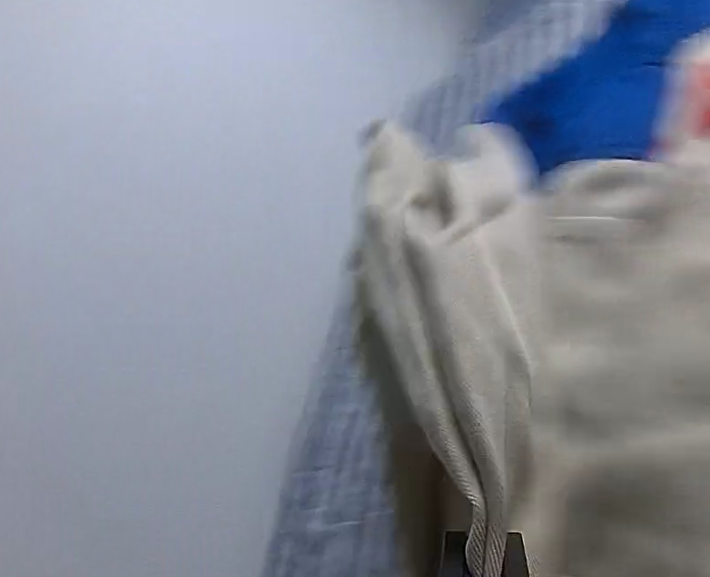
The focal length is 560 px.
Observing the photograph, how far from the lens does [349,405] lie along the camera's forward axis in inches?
16.09

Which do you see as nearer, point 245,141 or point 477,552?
point 477,552

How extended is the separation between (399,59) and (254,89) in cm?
19.6

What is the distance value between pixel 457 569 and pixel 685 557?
0.238 feet

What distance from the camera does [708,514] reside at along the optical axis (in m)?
0.12

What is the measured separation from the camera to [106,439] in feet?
1.50

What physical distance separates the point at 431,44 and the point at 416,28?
0.102 ft

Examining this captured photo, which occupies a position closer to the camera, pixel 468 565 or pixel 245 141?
pixel 468 565

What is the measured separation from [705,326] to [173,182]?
50.3cm

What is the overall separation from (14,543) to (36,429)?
102 mm

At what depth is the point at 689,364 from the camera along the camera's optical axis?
14.0cm

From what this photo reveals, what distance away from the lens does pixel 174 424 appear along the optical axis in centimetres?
49.9

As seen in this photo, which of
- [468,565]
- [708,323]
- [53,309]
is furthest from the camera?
[53,309]

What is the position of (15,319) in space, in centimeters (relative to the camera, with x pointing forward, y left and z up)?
(45.6, 32.4, -1.3)

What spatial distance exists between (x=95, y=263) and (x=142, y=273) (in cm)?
4.9

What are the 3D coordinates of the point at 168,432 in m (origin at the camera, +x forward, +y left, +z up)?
(0.493, 0.180, -0.127)

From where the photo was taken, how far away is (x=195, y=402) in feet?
1.69

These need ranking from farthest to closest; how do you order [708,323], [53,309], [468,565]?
[53,309] > [708,323] > [468,565]

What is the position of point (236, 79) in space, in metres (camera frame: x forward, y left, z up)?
(0.572, 0.136, 0.229)

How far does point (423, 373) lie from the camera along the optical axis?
0.11 metres

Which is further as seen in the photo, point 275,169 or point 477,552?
point 275,169

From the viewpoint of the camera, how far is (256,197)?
0.57 m

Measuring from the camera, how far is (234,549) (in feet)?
1.50
